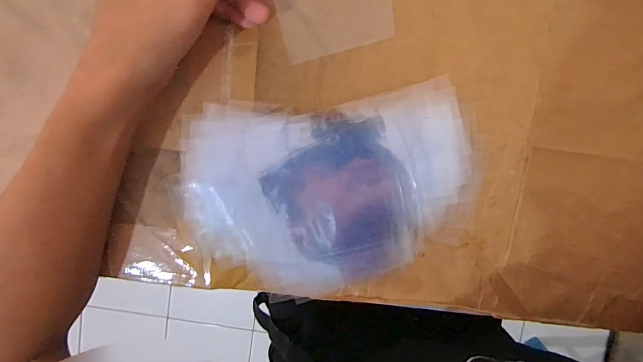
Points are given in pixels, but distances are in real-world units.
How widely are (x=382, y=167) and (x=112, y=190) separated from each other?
0.650 ft

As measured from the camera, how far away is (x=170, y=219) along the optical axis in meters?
0.280

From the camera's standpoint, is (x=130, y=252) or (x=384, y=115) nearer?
(x=384, y=115)

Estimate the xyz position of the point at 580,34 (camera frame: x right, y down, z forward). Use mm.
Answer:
(186, -105, 254)

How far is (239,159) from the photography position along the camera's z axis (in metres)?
0.265

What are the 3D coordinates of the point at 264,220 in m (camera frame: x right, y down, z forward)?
(-0.043, 0.030, 0.272)

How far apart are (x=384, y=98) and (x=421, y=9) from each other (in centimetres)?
6.9

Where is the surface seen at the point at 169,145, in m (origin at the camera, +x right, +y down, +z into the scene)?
(-0.116, -0.027, 0.273)

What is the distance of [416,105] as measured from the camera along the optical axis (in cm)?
25.9

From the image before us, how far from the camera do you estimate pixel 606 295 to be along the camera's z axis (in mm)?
291

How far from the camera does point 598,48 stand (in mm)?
256

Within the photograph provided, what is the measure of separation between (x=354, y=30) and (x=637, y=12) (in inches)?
7.91

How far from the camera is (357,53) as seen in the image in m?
0.263

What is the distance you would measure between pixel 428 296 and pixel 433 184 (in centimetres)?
9.7

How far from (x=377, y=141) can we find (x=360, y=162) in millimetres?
20

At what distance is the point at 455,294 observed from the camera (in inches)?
11.52

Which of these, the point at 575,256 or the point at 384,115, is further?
the point at 575,256

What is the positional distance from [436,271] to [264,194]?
153mm

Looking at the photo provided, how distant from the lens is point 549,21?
0.253 meters

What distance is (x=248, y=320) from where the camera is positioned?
0.622m
